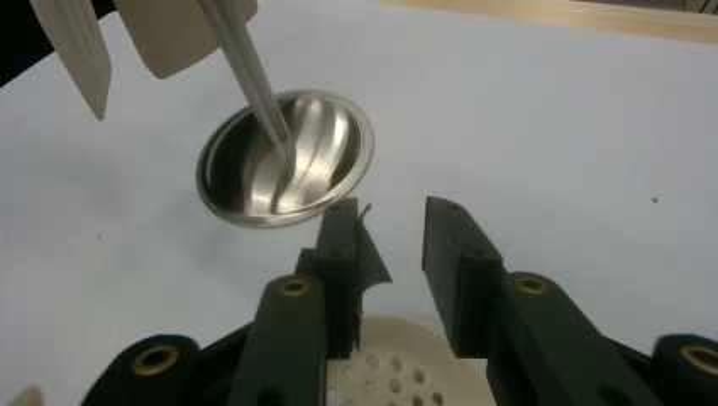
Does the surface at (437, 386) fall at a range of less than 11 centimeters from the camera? Nope.
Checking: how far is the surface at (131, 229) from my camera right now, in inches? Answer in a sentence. From where the picture was taken, the surface at (131, 229) is about 11.4 inches away.
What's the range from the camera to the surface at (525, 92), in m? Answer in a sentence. Along the camera's viewing axis, the surface at (525, 92) is 0.305 meters out.
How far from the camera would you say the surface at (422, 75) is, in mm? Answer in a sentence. From the viewpoint of this photo, the surface at (422, 75) is 337 millimeters away.
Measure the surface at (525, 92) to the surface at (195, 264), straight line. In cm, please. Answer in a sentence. The vector from the surface at (525, 92) to the surface at (195, 264) has a length of 29.3 centimeters.
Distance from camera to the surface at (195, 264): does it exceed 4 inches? Yep.
